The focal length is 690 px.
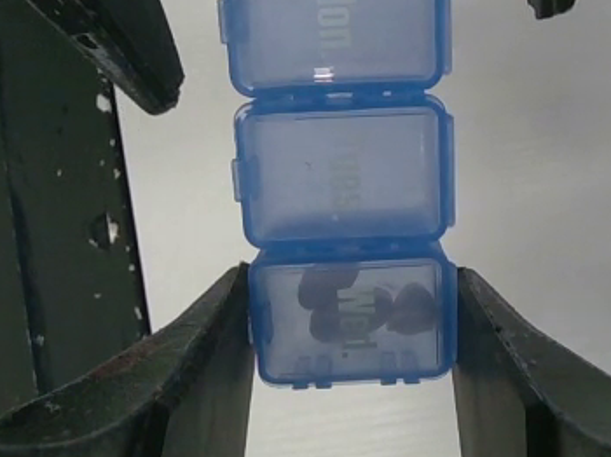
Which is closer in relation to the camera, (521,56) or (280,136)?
(280,136)

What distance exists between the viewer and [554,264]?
29.0 centimetres

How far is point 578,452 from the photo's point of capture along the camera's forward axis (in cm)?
6.1

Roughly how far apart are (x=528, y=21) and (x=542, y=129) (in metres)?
0.05

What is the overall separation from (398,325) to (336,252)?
1.9cm

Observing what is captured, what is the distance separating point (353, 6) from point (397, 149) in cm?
2.6

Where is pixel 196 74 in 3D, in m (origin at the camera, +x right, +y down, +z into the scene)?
(-0.053, -0.076, 0.339)

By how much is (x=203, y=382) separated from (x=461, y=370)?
58 millimetres

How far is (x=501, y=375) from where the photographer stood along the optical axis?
94 mm

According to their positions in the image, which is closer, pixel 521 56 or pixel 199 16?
pixel 521 56

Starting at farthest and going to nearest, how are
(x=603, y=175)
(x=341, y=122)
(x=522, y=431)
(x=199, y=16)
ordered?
(x=199, y=16) > (x=603, y=175) > (x=341, y=122) > (x=522, y=431)

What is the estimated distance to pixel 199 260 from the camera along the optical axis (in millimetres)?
343

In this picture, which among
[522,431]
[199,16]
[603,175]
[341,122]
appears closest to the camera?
[522,431]

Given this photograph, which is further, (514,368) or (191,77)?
(191,77)

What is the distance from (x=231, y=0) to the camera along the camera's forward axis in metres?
0.12

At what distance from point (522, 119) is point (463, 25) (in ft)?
0.17

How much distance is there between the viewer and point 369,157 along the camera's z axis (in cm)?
12.3

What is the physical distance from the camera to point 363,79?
119mm

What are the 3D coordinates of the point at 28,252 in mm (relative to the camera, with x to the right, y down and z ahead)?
(-142, 12, 369)

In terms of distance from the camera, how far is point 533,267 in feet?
0.96

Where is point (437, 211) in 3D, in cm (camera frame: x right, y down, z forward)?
(2.4, -0.3, 12.5)

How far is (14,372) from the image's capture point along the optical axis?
0.37 metres

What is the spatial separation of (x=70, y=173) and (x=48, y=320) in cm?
7.6
